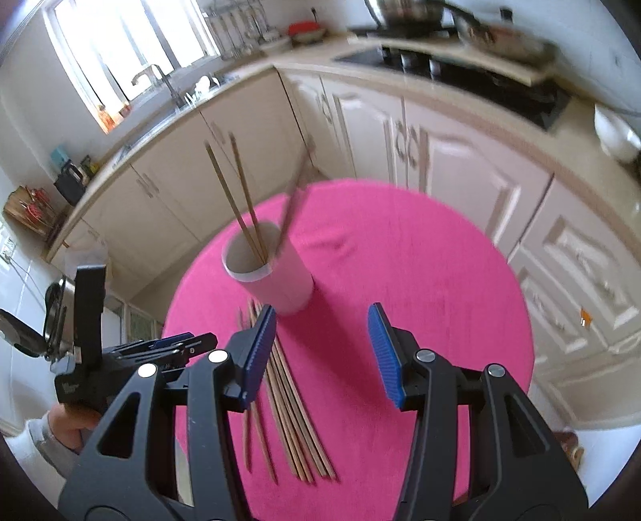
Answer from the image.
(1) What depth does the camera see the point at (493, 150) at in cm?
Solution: The depth at the point at (493, 150) is 37.9 centimeters.
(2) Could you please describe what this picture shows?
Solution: A wide-angle view of a kitchen shows black gripper jaws in front of a pink-covered surface with a cup and a number of thin sticks, with pale cabinets and a countertop behind.
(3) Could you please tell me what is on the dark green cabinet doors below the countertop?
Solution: The cabinet doors are actually a pale cream or white, and they have handles on them.
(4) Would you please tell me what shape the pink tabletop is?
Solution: It is round.
